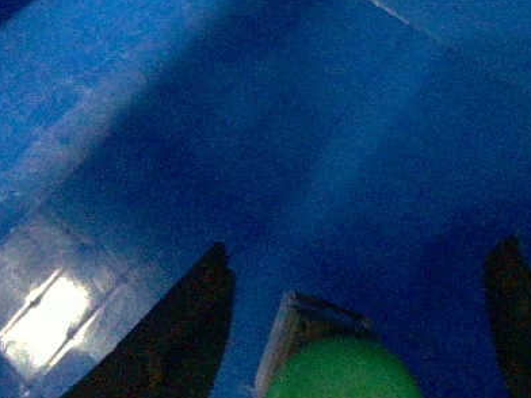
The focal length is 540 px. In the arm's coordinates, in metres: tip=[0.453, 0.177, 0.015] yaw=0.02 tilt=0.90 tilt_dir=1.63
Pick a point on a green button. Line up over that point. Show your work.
Green button: pixel (343, 397)
Where the gripper would land: (349, 313)
Error right in the picture ≈ -0.003 m
Error up in the picture ≈ -0.023 m
Picture right, in the arm's axes = (cos(yaw), sin(yaw)) = (cos(0.02), sin(0.02)) = (1.000, 0.020)
Picture up, in the arm's axes = (-sin(yaw), cos(yaw)) = (-0.020, 1.000)
Move = error right × picture right + error up × picture up = -0.003 × (1.000, 0.020) + (-0.023) × (-0.020, 1.000) = (-0.003, -0.023) m
Goal = tip + move = (0.453, 0.177) + (-0.003, -0.023) = (0.450, 0.154) m
Distance to move = √((-0.003)² + (-0.023)²) = 0.023 m
Already lined up (within 0.02 m)? 0.023 ≥ 0.02, so no
